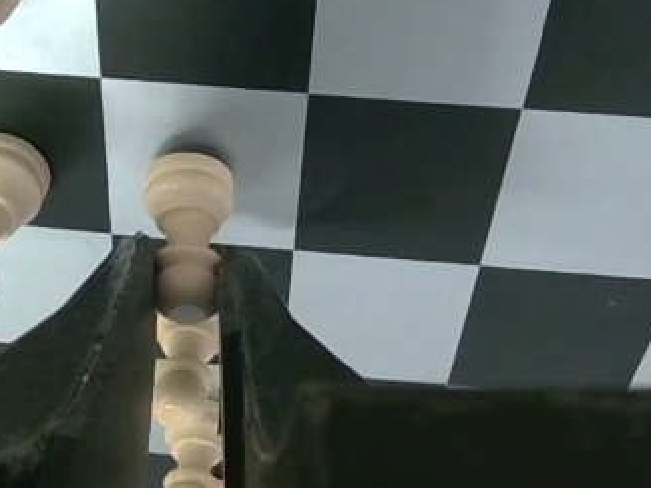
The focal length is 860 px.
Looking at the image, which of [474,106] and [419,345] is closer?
[474,106]

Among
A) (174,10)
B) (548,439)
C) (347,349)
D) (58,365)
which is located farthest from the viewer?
(347,349)

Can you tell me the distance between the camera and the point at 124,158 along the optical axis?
0.499 ft

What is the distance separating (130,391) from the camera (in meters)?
0.107

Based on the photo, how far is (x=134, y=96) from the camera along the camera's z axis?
143 mm

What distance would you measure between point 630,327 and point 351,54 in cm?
8.4

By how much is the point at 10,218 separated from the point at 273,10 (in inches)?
2.27

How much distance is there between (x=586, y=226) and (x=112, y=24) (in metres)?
0.092

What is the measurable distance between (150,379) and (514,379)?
8.7 cm

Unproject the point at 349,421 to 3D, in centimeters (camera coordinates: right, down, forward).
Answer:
(0.1, 0.7, 3.4)

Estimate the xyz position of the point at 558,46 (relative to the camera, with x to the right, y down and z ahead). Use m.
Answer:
(0.036, -0.031, 0.138)

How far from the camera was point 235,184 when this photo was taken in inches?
6.15

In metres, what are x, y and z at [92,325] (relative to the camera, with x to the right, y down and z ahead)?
(-0.028, 0.010, 0.101)

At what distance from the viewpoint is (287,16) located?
0.439 ft

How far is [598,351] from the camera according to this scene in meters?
0.185

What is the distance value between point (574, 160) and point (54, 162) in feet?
0.303

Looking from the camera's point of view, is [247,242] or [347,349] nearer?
[247,242]

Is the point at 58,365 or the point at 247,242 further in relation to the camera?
the point at 247,242

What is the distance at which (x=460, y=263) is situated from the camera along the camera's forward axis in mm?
169

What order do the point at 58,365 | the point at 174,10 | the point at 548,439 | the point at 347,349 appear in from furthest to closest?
1. the point at 347,349
2. the point at 174,10
3. the point at 58,365
4. the point at 548,439

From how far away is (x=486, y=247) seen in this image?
0.166 m

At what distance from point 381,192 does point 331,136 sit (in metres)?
0.015

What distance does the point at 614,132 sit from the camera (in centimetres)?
14.9
